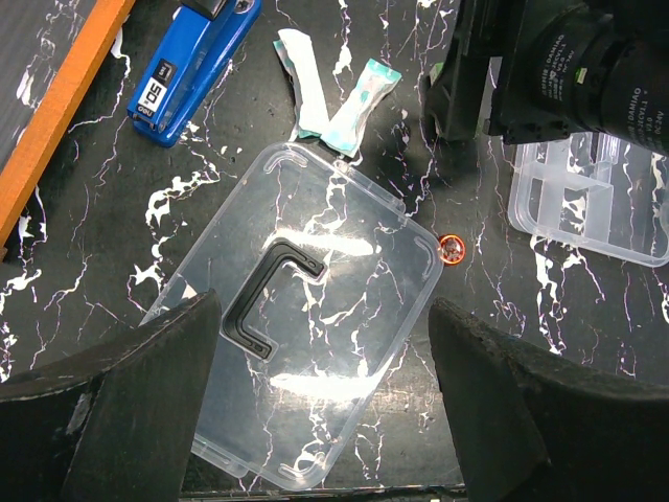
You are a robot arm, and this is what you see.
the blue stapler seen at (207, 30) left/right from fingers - Left: 0.082 m
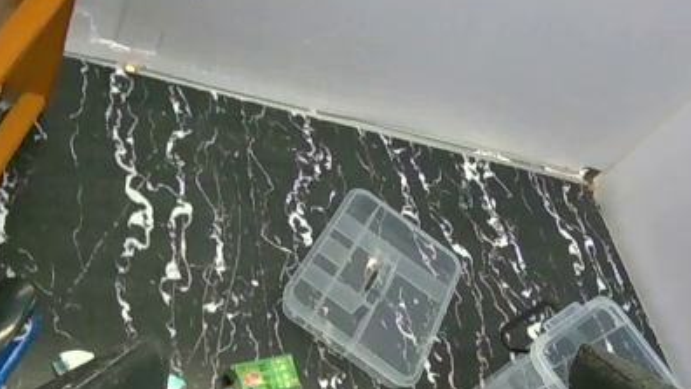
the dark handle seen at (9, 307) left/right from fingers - Left: 0.251 m
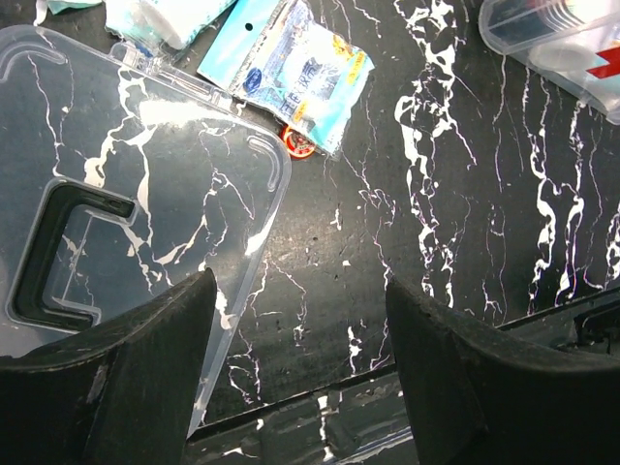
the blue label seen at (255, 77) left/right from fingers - Left: 0.029 m
